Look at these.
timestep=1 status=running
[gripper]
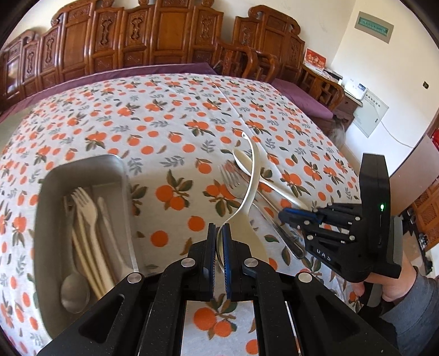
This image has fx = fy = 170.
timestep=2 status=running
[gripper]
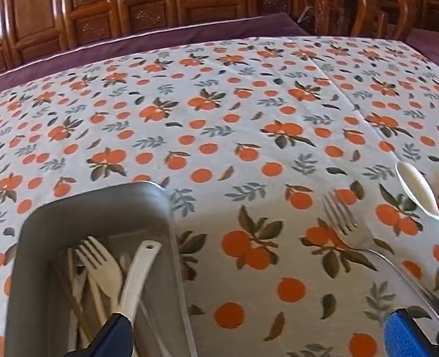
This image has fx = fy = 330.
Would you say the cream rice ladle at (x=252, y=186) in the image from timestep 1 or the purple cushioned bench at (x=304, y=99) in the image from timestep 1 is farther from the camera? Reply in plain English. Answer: the purple cushioned bench
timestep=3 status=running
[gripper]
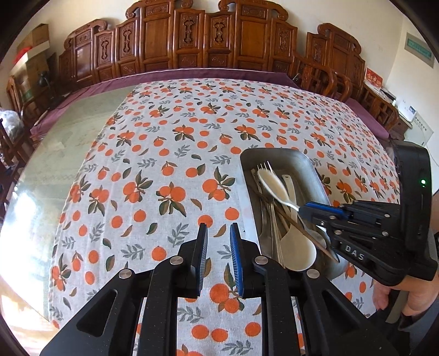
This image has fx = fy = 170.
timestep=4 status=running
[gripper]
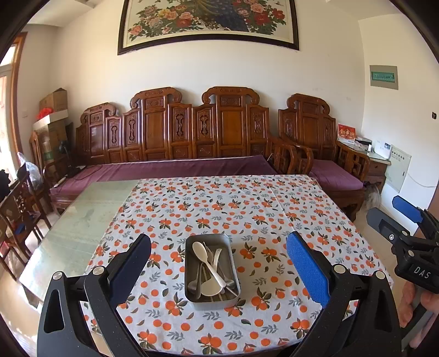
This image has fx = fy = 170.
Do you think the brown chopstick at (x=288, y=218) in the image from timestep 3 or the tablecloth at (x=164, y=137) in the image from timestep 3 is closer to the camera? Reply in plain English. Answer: The brown chopstick is nearer.
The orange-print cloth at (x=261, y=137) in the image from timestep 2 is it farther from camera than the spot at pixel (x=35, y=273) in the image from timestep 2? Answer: yes
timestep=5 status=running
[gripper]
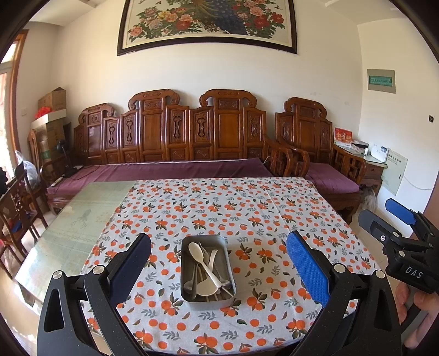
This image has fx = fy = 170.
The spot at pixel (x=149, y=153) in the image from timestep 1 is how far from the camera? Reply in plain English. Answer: 0.265m or so.
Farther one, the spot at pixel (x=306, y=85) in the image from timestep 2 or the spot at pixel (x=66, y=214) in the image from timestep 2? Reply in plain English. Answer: It's the spot at pixel (x=306, y=85) in the image from timestep 2.
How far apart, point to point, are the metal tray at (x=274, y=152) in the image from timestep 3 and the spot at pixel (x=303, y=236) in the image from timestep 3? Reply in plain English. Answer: They're about 0.141m apart.
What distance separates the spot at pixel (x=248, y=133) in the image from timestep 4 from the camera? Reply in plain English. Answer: It's roughly 1.469m from the lens.
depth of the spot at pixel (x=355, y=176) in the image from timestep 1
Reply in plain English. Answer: Roughly 0.375m from the viewpoint.
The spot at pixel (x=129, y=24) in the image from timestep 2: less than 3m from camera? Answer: yes
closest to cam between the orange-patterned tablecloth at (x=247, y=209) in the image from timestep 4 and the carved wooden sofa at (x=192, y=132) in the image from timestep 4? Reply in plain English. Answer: Should be the orange-patterned tablecloth.
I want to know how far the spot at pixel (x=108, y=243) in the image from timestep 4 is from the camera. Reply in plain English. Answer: About 0.477m from the camera.
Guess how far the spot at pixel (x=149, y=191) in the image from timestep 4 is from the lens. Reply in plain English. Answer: 0.785m, roughly.
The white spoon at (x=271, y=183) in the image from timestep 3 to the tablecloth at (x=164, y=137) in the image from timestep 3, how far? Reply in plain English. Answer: 0.245m
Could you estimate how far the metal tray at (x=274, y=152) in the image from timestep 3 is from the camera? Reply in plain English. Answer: 0.263m.
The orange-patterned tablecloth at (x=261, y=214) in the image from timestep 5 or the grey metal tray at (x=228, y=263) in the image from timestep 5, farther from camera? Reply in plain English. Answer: the orange-patterned tablecloth
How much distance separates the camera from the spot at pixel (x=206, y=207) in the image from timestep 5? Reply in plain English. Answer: Estimated at 0.689m.
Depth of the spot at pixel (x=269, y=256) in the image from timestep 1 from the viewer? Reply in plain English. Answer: About 0.197m from the camera.
